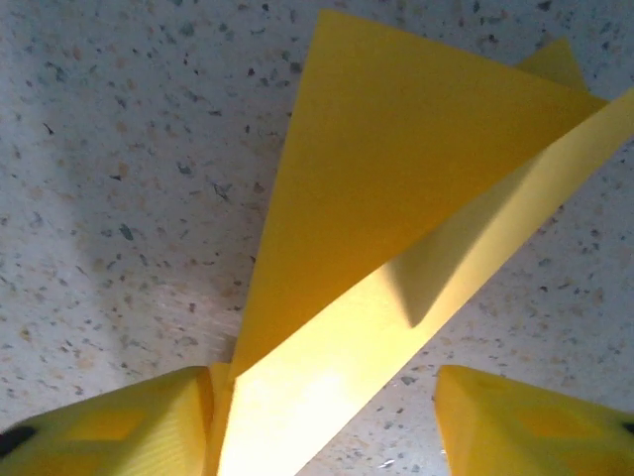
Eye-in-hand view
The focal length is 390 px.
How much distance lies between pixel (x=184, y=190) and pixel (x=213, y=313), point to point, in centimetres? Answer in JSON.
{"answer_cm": 3.8}
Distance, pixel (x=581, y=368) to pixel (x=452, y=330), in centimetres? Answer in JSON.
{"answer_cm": 4.3}
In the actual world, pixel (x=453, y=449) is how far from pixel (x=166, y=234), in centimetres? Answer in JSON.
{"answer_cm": 9.2}
